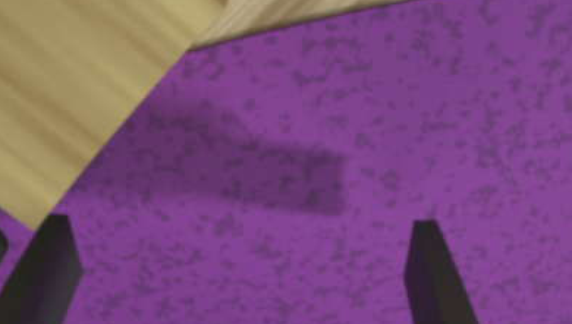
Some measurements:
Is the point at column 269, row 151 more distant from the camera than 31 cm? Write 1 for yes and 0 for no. 0
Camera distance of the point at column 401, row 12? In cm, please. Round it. Roughly 11 cm
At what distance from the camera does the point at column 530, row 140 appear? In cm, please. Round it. Roughly 13 cm
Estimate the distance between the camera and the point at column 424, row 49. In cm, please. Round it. Roughly 12 cm
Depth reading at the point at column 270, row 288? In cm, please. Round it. Roughly 15 cm
